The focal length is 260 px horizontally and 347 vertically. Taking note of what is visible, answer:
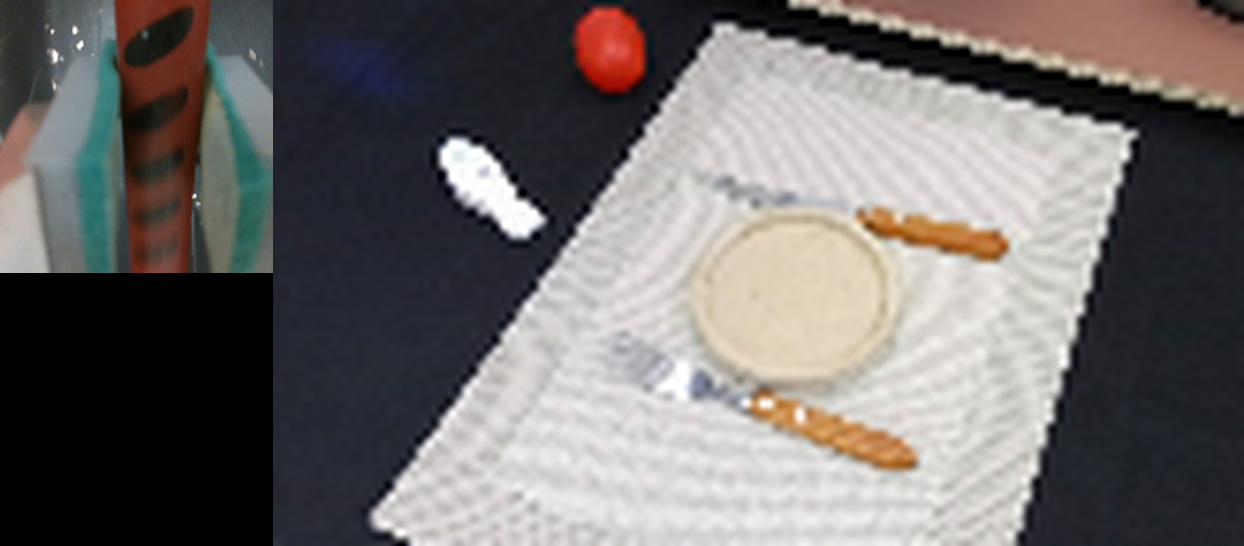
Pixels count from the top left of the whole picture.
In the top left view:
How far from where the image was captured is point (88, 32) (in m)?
0.178

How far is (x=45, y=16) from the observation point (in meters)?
0.174

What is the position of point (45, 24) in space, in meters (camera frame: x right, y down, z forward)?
(-0.060, -0.057, 0.175)

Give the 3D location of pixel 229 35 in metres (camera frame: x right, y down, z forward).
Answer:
(0.065, -0.055, 0.184)

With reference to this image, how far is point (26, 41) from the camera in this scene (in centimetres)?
17.5

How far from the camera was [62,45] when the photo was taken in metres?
0.179

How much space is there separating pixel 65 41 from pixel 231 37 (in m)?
0.116

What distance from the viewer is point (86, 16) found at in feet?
0.578

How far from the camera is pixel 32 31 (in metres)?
0.175

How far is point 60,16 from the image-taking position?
0.175 metres

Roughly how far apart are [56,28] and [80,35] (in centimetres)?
1.6

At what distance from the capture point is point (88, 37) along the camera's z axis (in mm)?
178
